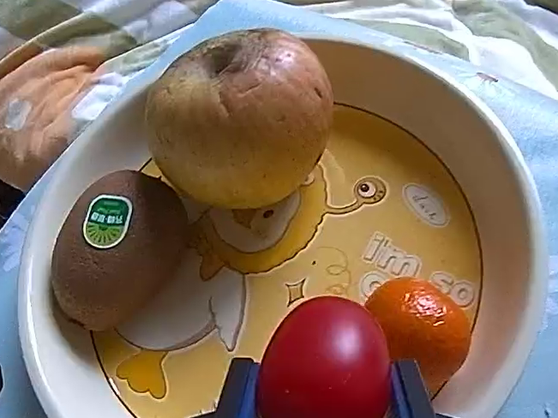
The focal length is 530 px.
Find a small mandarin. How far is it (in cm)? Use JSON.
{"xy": [418, 323], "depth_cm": 15.5}
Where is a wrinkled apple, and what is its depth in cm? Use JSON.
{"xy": [238, 117], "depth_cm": 16.7}
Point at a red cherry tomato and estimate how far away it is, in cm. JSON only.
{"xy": [324, 370], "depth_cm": 10.4}
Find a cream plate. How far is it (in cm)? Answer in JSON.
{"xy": [525, 208], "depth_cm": 17.4}
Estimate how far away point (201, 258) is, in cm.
21.4
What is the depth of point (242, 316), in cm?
20.0
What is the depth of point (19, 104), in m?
0.568
